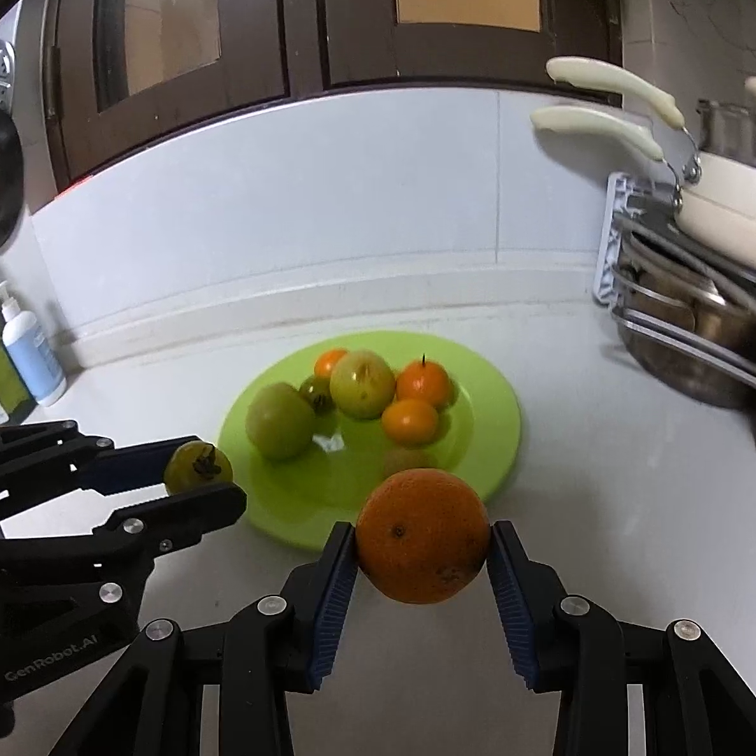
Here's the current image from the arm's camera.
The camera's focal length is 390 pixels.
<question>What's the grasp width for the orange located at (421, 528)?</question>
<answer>about 0.038 m</answer>
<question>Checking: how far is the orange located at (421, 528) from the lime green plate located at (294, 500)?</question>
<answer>about 0.155 m</answer>
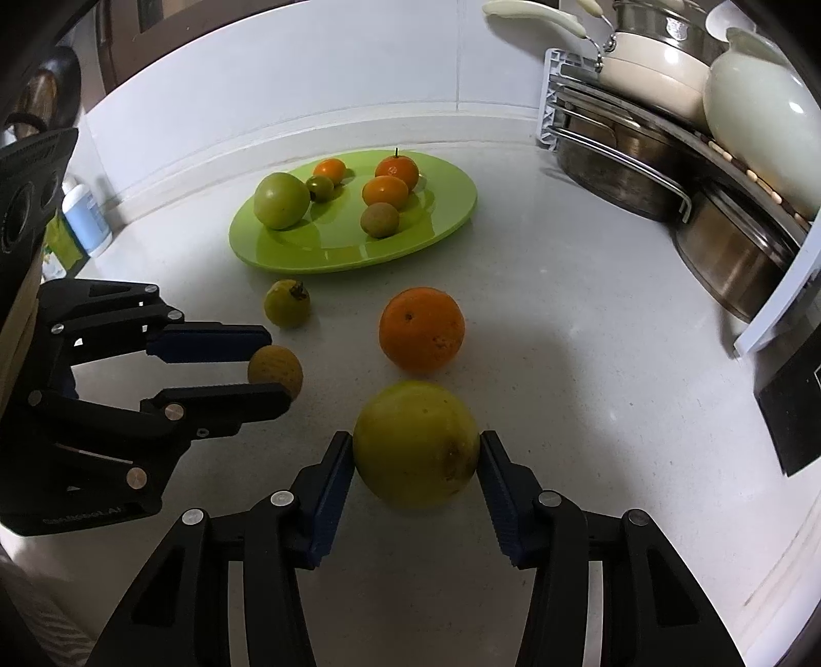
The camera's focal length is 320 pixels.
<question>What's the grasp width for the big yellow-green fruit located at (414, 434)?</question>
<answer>about 0.044 m</answer>
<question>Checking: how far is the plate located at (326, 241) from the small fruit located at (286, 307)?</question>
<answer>about 0.084 m</answer>
